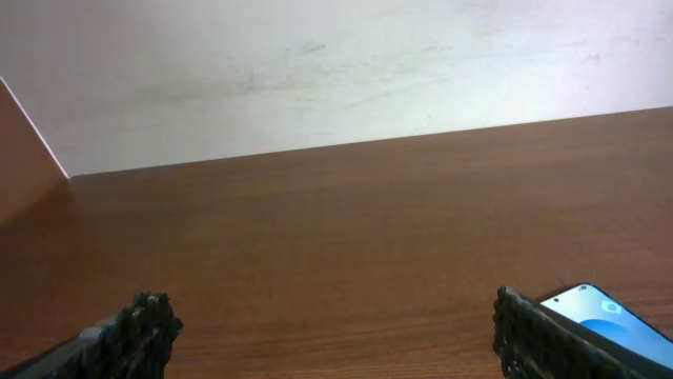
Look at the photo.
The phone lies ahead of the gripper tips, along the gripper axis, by 0.131m.
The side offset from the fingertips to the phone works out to 0.196m to the right.
